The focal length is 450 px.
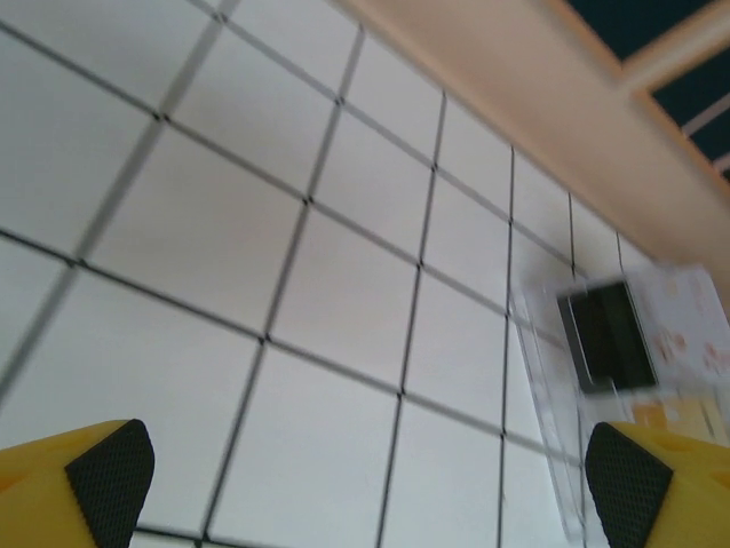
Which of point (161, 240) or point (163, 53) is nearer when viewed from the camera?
point (161, 240)

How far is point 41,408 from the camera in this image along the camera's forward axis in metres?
0.186

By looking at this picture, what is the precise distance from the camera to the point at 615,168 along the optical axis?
0.528 meters

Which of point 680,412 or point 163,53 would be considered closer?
point 163,53

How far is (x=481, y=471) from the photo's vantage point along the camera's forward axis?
313 mm

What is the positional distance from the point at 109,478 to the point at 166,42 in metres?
0.279

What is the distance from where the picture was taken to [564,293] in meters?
0.396

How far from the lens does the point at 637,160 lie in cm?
51.3

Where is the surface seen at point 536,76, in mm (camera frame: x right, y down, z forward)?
(171, -198, 451)

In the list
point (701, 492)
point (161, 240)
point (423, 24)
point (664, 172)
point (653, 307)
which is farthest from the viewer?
point (664, 172)

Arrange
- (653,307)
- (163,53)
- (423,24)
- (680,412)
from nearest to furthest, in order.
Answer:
(163,53) → (680,412) → (653,307) → (423,24)

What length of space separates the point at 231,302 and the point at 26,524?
0.191 metres

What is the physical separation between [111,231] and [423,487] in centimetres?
23.3

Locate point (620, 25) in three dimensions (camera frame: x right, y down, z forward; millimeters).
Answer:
(227, -220, 400)

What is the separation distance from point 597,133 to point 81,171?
1.606ft

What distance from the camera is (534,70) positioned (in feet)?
1.463

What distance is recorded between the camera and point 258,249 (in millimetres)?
269

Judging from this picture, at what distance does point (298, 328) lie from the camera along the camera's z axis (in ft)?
0.878

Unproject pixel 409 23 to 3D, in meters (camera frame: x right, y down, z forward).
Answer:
(0.042, -0.237, 0.426)

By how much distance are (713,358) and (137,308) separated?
0.415 metres

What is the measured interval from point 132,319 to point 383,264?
16.7cm

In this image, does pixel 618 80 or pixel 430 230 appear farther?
pixel 618 80

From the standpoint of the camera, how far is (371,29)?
1.341 feet
